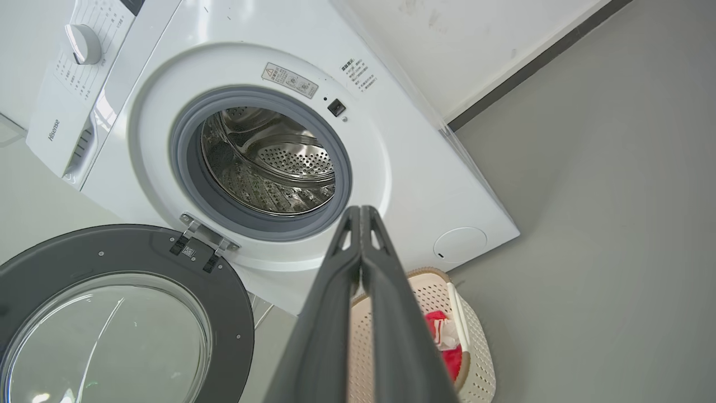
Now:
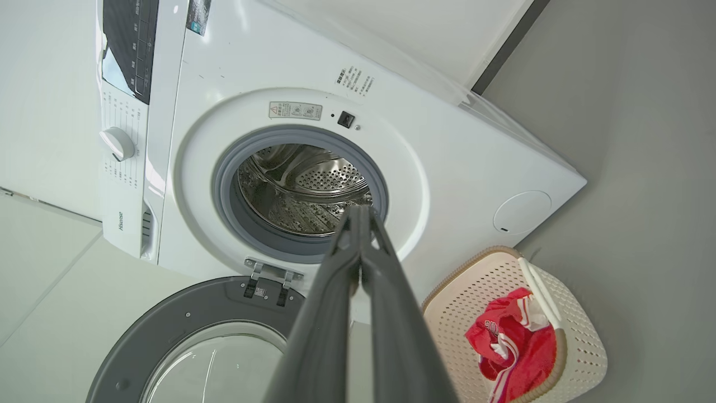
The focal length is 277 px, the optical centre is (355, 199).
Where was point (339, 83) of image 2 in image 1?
[343, 70]
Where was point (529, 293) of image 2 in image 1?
[445, 317]
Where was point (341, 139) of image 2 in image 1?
[325, 124]
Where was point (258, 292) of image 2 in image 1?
[186, 251]
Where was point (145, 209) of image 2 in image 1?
[87, 127]
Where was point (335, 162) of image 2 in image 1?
[304, 147]
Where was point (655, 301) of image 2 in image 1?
[546, 348]
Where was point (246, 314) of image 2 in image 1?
[168, 270]
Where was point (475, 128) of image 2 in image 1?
[447, 157]
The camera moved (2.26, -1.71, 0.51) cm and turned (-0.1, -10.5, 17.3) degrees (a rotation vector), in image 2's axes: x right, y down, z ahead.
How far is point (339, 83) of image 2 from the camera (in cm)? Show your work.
Match in image 1: (343, 70)
Lens distortion: small
Without the rotation = (343, 70) rotated by (0.1, 10.5, -17.3) degrees = (355, 72)
Shift in x = 355 - 339 = 16 px
Pixels from centre = 355 - 355 = 0 px
Depth = (focal length * move right - pixels from centre * move ahead) / shift = (277 * 2.26 - 0 * 0.51) / 16 = (626.02 - 0) / 16 = 626.02 / 16 = 39.1 cm
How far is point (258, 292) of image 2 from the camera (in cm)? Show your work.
Match in image 1: (186, 251)
Lens distortion: small
Without the rotation = (186, 251) rotated by (0.1, 10.5, -17.3) degrees = (269, 283)
Shift in x = 269 - 258 = 11 px
Pixels from centre = 269 - 355 = -86 px
Depth = (focal length * move right - pixels from centre * move ahead) / shift = (277 * 2.26 - (-86) * 0.51) / 11 = (626.02 - (-43.86)) / 11 = 669.88 / 11 = 60.9 cm
